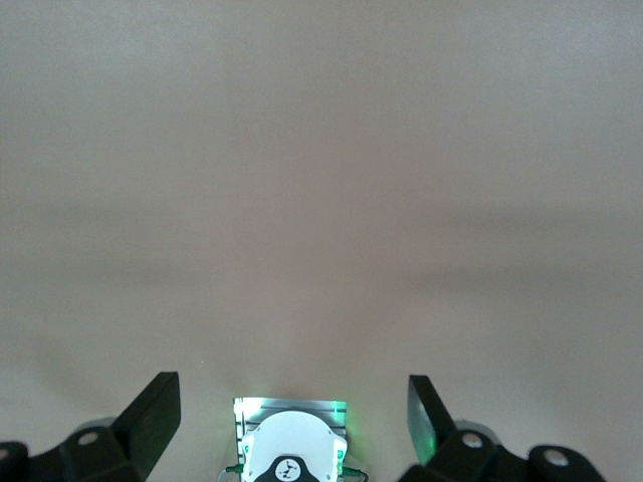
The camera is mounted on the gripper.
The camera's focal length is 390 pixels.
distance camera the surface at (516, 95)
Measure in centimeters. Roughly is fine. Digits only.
50
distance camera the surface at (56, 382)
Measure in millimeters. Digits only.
679
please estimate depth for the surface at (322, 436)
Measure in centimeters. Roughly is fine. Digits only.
65
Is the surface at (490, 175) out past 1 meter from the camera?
Nope
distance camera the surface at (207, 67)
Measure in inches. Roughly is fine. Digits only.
20
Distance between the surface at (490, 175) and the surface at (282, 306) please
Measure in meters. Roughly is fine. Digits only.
0.36
